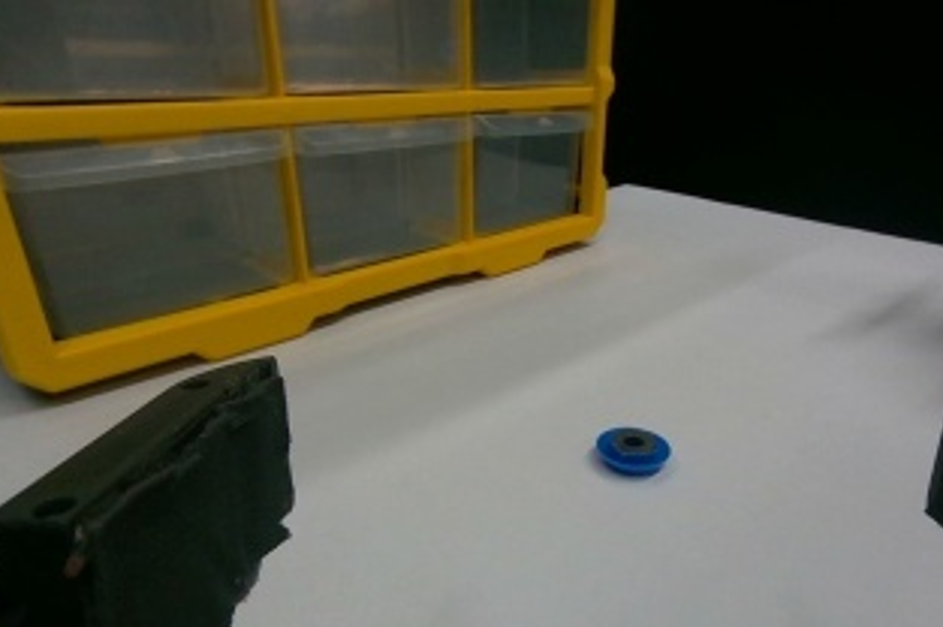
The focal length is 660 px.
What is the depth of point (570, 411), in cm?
29.3
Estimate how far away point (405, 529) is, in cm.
21.8
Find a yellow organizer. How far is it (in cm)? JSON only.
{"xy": [209, 170], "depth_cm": 30.1}
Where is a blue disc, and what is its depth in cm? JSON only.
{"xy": [634, 450], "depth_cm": 25.4}
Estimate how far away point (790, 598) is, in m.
0.20
